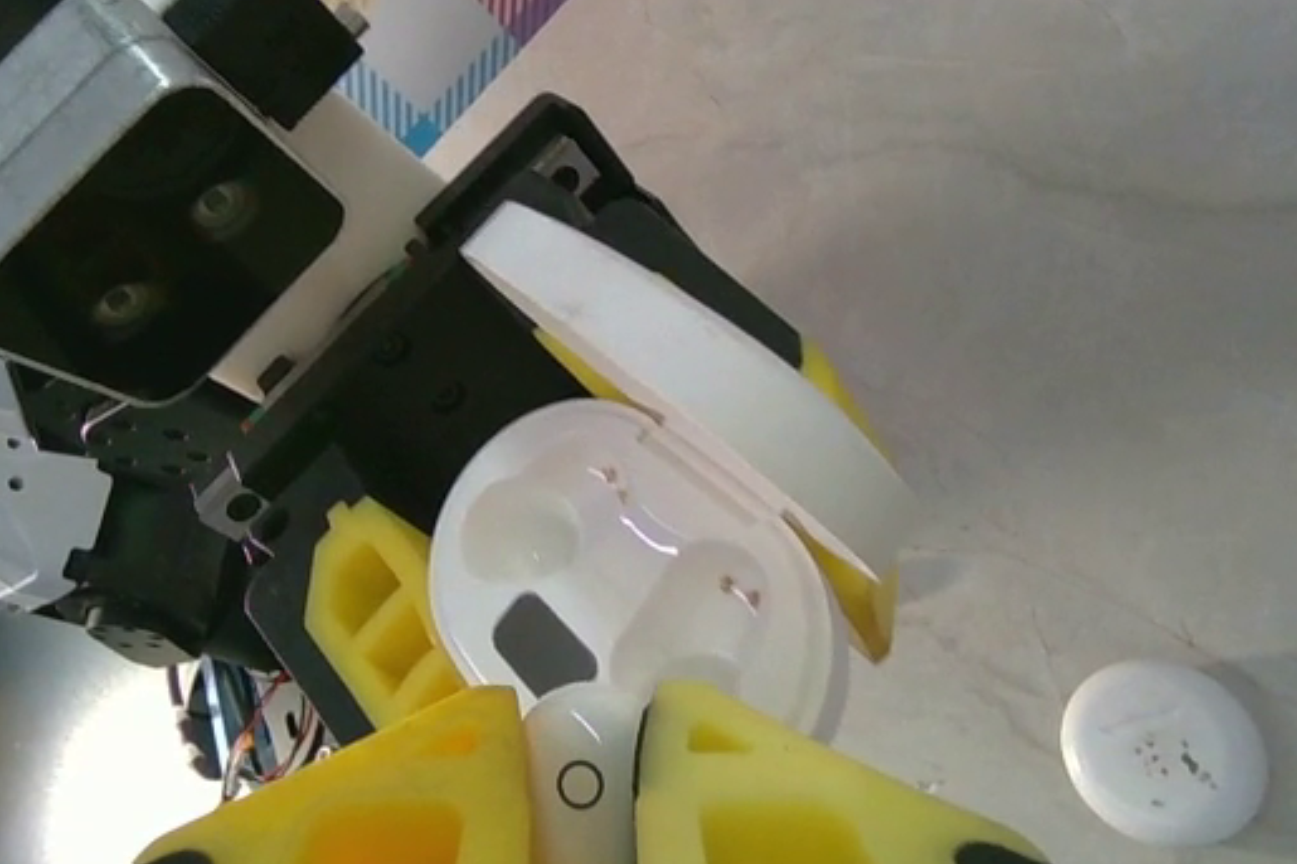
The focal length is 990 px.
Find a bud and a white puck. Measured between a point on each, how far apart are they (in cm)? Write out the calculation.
Bud: at (577, 835), depth ≈ 8.5 cm
White puck: at (1162, 754), depth ≈ 26.7 cm
Gap in the image plane ≈ 17.4 cm
Depth gap = 26.7 - 8.5 = 18.2 cm
Distance = sqrt(gap in the image plane^2 + depth gap^2) = sqrt(17.4^2 + 18.2^2) = 25.2 cm
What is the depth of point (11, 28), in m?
0.180
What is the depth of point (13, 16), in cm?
18.0
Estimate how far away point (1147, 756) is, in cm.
26.9
